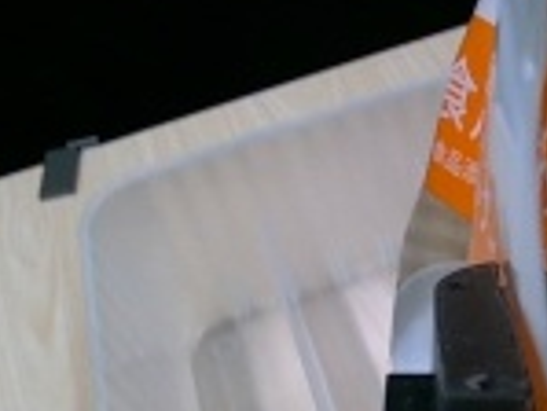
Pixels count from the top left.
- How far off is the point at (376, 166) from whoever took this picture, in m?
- Approximately 0.364 meters.
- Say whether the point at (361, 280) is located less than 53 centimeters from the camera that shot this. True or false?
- True.
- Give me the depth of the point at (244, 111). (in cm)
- Approximately 52.3 centimeters.
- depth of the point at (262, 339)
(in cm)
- Approximately 38.3 centimeters.
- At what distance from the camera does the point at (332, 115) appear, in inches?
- Approximately 13.6 inches.
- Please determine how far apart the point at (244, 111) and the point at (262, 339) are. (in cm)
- Approximately 18.7 centimeters.
